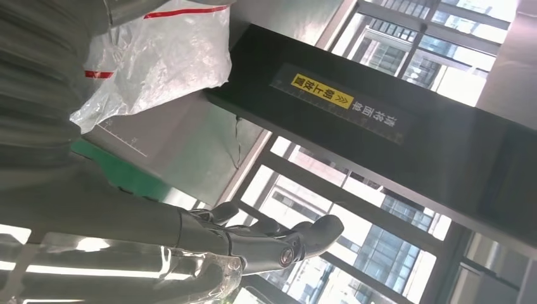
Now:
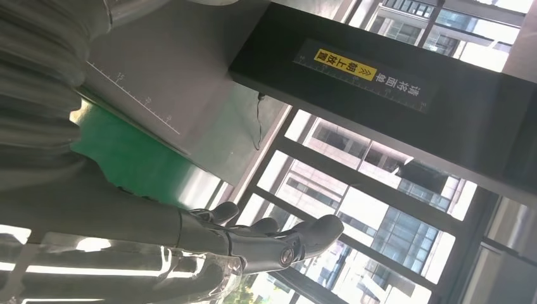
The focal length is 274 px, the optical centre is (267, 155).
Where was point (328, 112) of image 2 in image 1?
[305, 140]
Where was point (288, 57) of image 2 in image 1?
[265, 81]
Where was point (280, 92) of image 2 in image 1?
[256, 117]
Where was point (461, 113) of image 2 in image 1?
[436, 147]
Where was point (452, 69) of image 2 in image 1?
[429, 102]
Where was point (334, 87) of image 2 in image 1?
[310, 113]
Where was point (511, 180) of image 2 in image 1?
[485, 218]
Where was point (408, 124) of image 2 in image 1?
[384, 156]
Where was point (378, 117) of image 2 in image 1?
[354, 147]
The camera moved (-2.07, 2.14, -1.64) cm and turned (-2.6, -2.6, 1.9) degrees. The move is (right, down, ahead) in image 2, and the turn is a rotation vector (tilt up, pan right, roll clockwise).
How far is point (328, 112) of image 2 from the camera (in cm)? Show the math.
Same point in image 1: (305, 140)
Lens distortion: small
With the camera's turn undone = (305, 140) rotated by (2.6, 2.6, -1.9) degrees = (317, 126)
Disparity in y = 126 - 112 = 14 px
Pixels from centre = 126 - 155 = -29 px
Depth = (focal length * move down - pixels from centre * move ahead) / disparity = (274 * 2.14 - (-29) * (-1.64)) / 14 = (586.36 - 47.56) / 14 = 538.8 / 14 = 38.5 cm
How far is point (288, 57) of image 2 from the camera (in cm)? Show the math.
Same point in image 1: (265, 81)
Lens distortion: small
With the camera's turn undone = (265, 81) rotated by (2.6, 2.6, -1.9) degrees = (275, 67)
Disparity in x = 275 - 288 = -13 px
Pixels from centre = 275 - 267 = 8 px
Depth = (focal length * move right - pixels from centre * move ahead) / disparity = (274 * (-2.07) - 8 * (-1.64)) / (-13) = (-567.18 - (-13.12)) / (-13) = -554.06 / (-13) = 42.6 cm
